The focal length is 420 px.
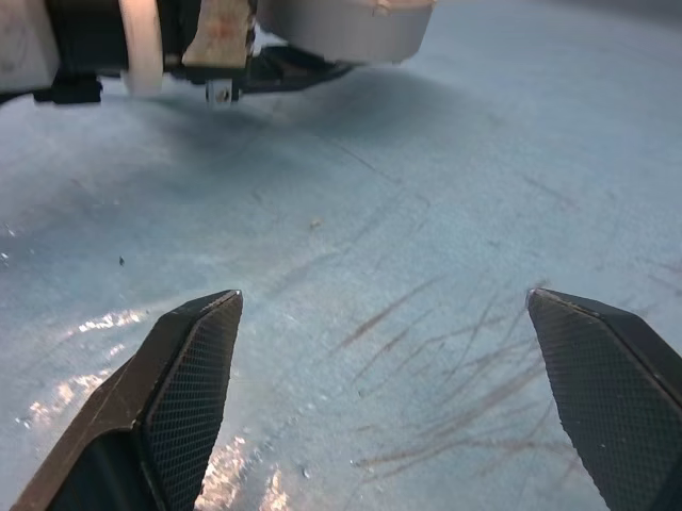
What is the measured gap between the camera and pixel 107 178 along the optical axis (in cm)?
18.5

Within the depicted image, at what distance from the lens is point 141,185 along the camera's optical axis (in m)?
0.18

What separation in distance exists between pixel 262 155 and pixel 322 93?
6.8 centimetres

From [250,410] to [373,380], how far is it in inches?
1.48

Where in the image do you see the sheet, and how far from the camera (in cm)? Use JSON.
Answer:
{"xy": [426, 319], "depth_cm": 14.4}

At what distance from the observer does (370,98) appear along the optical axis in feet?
0.80

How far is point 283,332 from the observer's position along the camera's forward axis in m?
0.14

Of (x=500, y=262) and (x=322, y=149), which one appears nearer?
(x=500, y=262)

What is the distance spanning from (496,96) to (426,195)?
0.11 m

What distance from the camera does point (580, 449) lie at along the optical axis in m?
0.08

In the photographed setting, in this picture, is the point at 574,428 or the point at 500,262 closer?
the point at 574,428

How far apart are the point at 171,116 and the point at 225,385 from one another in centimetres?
17.5

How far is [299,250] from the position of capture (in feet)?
0.54

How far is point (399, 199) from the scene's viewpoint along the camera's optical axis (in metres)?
0.19

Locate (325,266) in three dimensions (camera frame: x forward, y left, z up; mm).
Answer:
(159, 4, -4)

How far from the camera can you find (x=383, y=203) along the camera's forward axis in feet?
0.60

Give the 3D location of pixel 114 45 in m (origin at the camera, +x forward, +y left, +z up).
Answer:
(0.149, 0.080, 0.076)

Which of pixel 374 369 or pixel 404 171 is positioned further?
pixel 404 171
